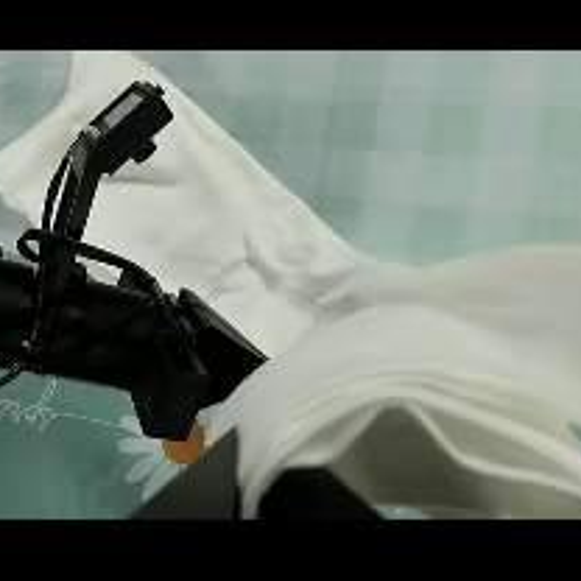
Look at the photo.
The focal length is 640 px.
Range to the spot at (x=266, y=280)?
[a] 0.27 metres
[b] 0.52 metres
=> b
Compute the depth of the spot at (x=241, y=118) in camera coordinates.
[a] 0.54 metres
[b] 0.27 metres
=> a
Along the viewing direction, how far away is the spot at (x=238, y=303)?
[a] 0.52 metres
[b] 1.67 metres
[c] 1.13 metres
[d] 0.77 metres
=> a
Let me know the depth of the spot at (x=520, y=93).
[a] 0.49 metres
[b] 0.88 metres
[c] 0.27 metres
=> a
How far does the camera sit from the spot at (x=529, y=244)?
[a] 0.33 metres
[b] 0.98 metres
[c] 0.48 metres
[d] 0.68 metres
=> c
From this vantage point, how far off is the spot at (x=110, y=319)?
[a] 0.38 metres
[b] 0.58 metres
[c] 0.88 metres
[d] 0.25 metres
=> a
